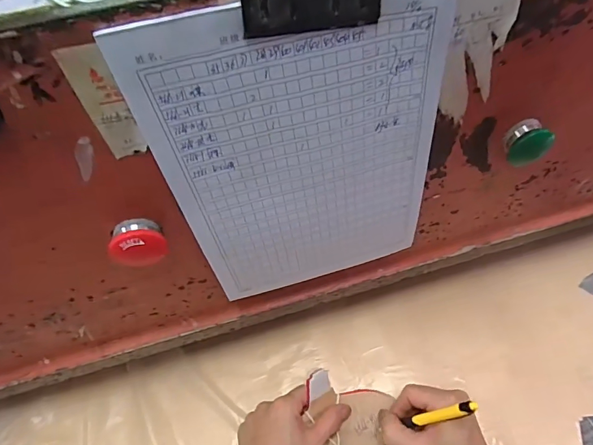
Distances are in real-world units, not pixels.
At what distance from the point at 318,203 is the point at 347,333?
266 millimetres

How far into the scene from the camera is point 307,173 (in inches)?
12.06

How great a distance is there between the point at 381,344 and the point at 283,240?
0.808 ft

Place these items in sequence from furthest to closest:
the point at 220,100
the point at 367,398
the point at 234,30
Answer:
the point at 367,398
the point at 220,100
the point at 234,30

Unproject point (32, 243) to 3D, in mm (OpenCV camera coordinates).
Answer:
(-189, 15, 317)

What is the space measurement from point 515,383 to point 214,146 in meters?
0.433

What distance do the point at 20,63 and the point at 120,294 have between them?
0.221 metres

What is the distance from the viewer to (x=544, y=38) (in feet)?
0.900

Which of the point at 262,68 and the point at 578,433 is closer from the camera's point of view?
the point at 262,68

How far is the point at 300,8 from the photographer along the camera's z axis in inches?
8.56

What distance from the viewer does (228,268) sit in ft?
1.205

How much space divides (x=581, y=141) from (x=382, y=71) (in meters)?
0.242

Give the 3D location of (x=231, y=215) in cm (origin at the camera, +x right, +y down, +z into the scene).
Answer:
(-4.8, -0.5, 31.9)

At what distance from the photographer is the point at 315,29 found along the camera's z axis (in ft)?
0.749

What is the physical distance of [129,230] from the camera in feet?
1.051

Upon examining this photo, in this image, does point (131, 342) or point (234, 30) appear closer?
point (234, 30)

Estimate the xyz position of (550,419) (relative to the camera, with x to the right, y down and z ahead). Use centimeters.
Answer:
(27.9, 21.6, 44.2)

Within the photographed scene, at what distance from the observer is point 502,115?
0.325m

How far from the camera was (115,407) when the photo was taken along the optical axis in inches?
20.21

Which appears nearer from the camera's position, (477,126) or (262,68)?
(262,68)

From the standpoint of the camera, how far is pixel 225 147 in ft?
0.901

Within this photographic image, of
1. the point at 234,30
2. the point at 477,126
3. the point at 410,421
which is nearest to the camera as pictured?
the point at 234,30

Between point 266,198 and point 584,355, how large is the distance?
429 millimetres
